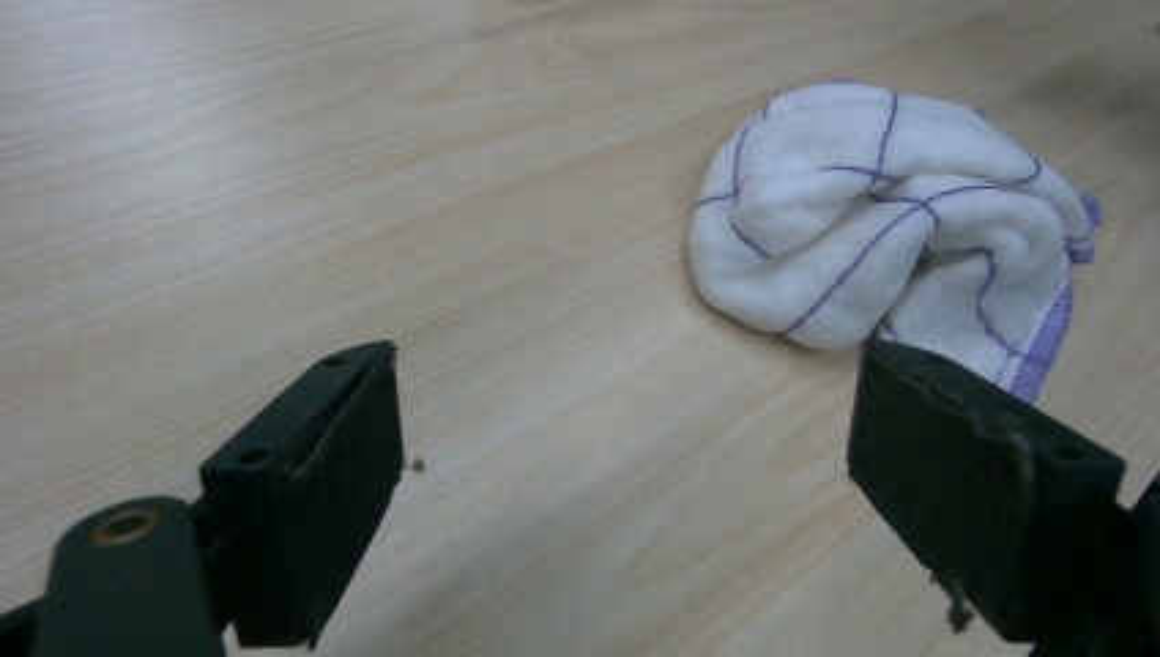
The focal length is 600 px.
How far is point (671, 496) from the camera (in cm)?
14.5
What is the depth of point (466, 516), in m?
0.134
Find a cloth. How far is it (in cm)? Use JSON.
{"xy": [887, 225], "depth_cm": 16.2}
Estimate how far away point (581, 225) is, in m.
0.195
